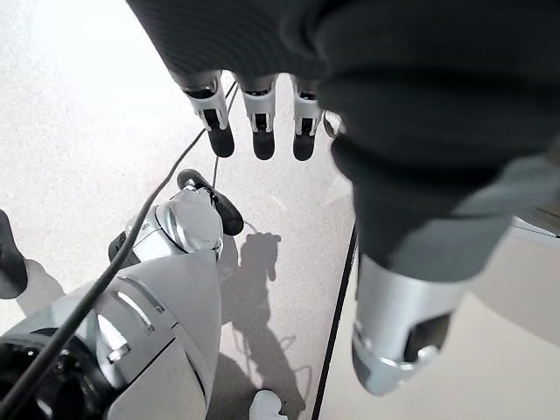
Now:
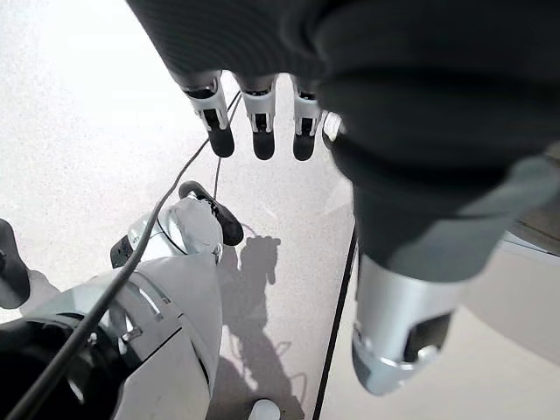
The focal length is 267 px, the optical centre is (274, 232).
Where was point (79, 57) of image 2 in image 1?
[73, 39]
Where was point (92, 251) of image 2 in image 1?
[89, 241]
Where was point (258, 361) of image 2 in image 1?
[261, 355]
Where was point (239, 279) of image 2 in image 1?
[239, 269]
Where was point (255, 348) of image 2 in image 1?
[259, 342]
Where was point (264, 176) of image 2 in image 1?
[265, 164]
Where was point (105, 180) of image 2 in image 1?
[102, 168]
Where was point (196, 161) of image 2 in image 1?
[195, 148]
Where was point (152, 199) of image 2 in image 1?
[150, 186]
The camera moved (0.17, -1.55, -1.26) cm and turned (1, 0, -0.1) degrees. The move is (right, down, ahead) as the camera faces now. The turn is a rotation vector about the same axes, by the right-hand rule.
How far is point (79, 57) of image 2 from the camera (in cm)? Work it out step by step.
In image 1: (73, 39)
Lens distortion: small
Without the rotation = (73, 39) rotated by (-1, 0, 0.1) degrees = (76, 46)
Shift in y = 46 - 57 = -11 px
Pixels from centre = 46 - 232 = -186 px
Depth = (focal length * move down - pixels from centre * move ahead) / shift = (267 * (-1.55) - (-186) * (-1.26)) / (-11) = (-413.85 - 234.36) / (-11) = -648.21 / (-11) = 58.9 cm
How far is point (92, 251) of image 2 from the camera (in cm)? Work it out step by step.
In image 1: (89, 241)
Lens distortion: small
Without the rotation = (89, 241) rotated by (-1, 0, 0.1) degrees = (89, 245)
Shift in y = 245 - 251 = -6 px, too small to triangulate
Depth ~ 65.6 cm
